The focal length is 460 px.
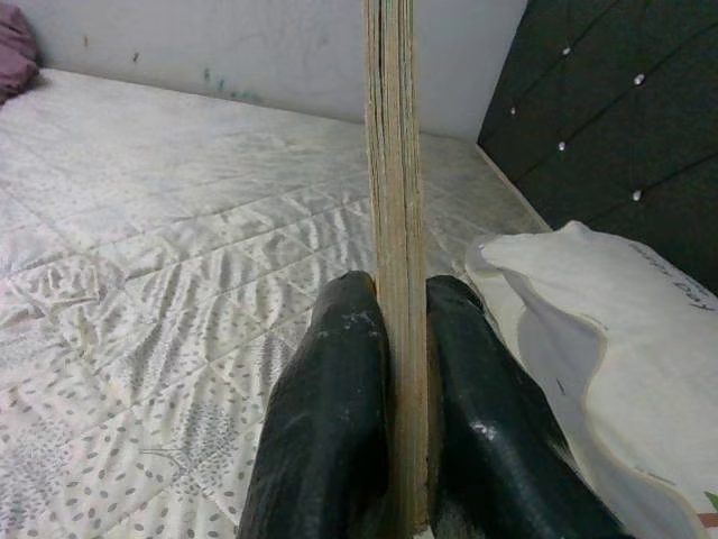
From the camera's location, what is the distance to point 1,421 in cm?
43.5

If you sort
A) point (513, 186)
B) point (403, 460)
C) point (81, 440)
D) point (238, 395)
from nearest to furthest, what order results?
1. point (403, 460)
2. point (81, 440)
3. point (238, 395)
4. point (513, 186)

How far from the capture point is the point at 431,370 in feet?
0.233

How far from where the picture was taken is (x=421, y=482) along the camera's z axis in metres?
0.071

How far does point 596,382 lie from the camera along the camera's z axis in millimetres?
504

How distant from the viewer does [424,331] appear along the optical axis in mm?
75

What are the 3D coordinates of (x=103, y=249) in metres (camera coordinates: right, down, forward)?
(-0.379, -0.028, 0.663)

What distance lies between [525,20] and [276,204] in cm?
87.8

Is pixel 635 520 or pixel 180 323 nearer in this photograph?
pixel 635 520

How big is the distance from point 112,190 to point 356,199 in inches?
17.81

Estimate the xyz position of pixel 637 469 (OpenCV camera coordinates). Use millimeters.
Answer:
(266, 194, 441)

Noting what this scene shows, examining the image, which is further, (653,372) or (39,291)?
(39,291)

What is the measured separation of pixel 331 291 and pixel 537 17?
1.339m

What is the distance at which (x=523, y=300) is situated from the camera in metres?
0.638

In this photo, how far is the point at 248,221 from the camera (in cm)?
80.2

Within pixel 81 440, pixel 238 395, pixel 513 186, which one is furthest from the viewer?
pixel 513 186

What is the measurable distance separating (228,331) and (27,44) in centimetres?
103.0

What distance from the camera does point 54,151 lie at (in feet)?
2.798

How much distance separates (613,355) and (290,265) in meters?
0.462

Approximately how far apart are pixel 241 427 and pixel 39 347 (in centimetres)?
24.8

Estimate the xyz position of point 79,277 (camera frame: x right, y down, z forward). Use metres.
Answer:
(-0.380, 0.011, 0.607)

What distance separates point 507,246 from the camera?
2.387 feet

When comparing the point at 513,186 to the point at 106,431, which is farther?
the point at 513,186
